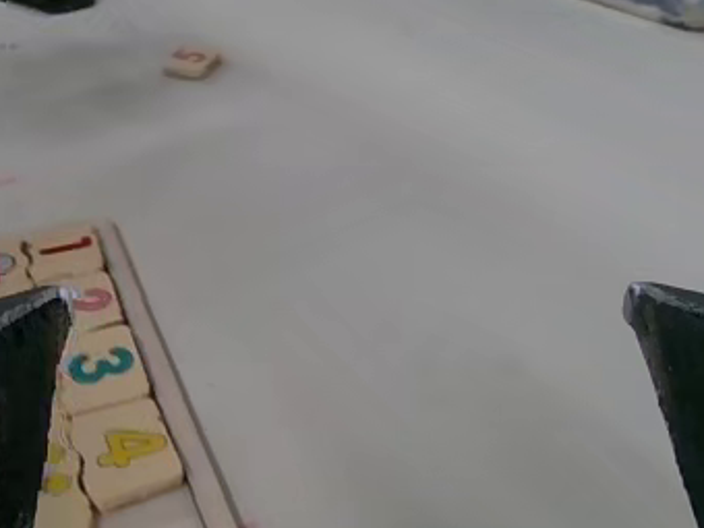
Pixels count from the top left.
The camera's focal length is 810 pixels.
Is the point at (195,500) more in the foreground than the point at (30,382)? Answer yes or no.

No.

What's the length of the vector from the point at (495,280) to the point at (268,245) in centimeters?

About 9.1 centimetres.

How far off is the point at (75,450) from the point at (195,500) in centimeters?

About 4.1 centimetres.

